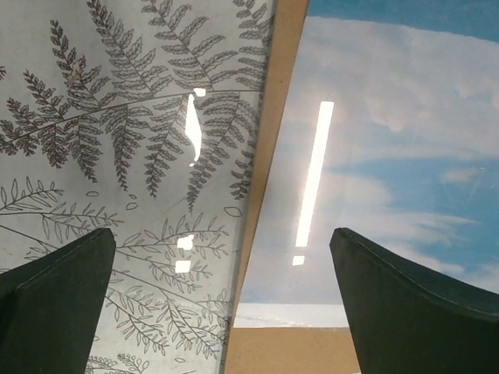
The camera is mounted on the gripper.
For alignment with the brown backing, would you move the gripper left or right? Tell me briefly.
Answer: My answer: right.
I'd like the distance from the camera to the brown backing. No need to be exact. Tell me briefly.
Answer: It's roughly 204mm from the lens.
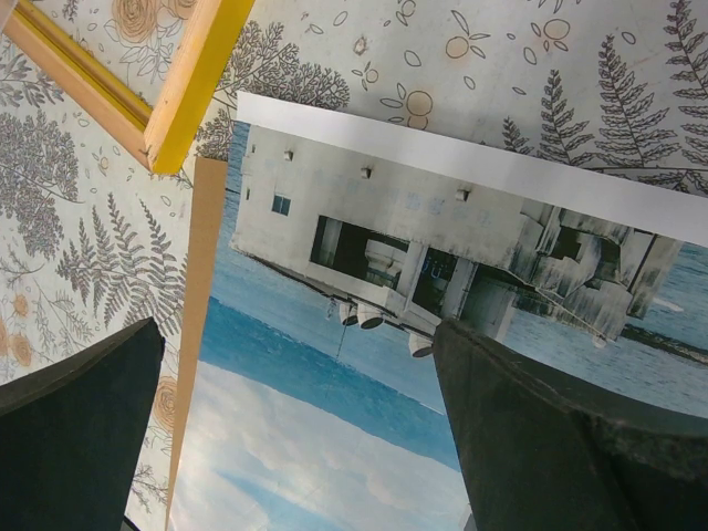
For alignment with the printed building, would you move the gripper left or right? Tell me briefly.
Answer: My answer: right.
I'd like the distance from the camera to the printed building. No need to be exact. Tell me briefly.
Answer: It's roughly 194mm from the lens.
